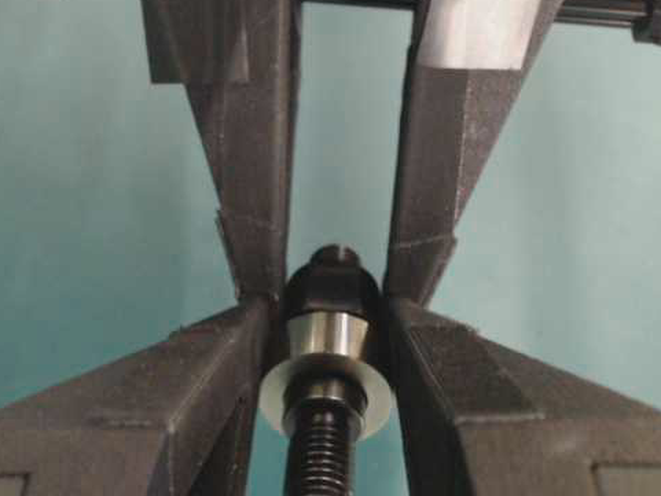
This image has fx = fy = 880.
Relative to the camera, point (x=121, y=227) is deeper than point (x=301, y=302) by 0.094 m.
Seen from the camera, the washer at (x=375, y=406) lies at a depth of 0.152 m.
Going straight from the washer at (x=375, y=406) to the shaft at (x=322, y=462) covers 0.021 m.
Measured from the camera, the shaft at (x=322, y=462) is 0.134 m away.
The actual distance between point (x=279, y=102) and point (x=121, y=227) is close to 0.135 m.
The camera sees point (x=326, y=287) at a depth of 0.157 m.
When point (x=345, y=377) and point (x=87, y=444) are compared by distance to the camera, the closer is point (x=87, y=444).
